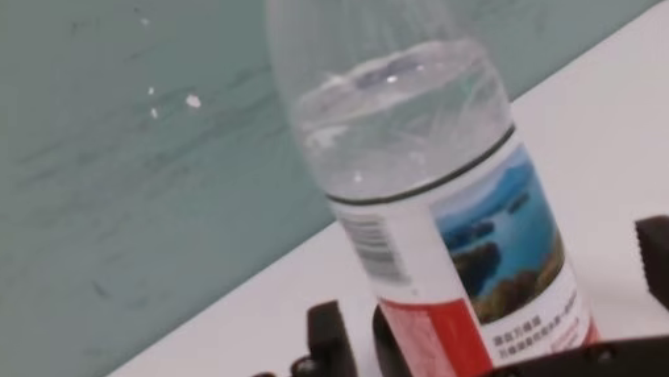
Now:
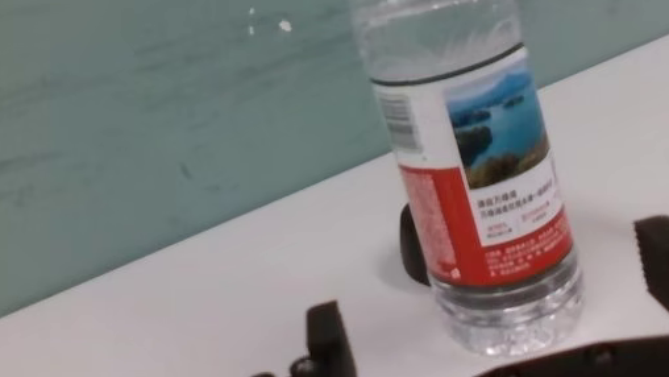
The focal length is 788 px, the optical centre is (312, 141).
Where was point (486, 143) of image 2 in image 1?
[494, 262]
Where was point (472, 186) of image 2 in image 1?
[483, 320]
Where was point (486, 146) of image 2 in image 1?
[495, 267]
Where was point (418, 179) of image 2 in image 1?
[409, 317]
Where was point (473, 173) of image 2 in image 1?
[482, 303]
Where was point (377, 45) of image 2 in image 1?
[330, 154]
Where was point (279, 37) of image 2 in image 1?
[188, 116]
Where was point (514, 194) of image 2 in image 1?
[537, 321]
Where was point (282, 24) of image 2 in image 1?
[189, 100]
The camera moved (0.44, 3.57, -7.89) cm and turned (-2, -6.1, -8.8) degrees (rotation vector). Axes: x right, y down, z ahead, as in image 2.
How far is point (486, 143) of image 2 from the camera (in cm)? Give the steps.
Match in image 1: (494, 262)
Lens distortion: small
With the camera's turn undone = (494, 262) rotated by (2, 6.1, 8.8) degrees = (564, 271)
Disparity in y = 271 - 143 = 128 px
Pixels from centre = 271 - 141 = 130 px
Depth = (focal length * move down - pixels from centre * move ahead) / disparity = (788 * 3.57 - 130 * (-7.89)) / 128 = (2813.16 - (-1025.7)) / 128 = 3838.86 / 128 = 30.0 cm
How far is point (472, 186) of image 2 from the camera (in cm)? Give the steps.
Match in image 1: (483, 320)
Lens distortion: small
With the camera's turn undone = (483, 320) rotated by (2, 6.1, 8.8) degrees = (543, 327)
Disparity in y = 327 - 186 = 141 px
Pixels from centre = 327 - 141 = 186 px
Depth = (focal length * move down - pixels from centre * move ahead) / disparity = (788 * 3.57 - 186 * (-7.89)) / 141 = (2813.16 - (-1467.54)) / 141 = 4280.7 / 141 = 30.4 cm
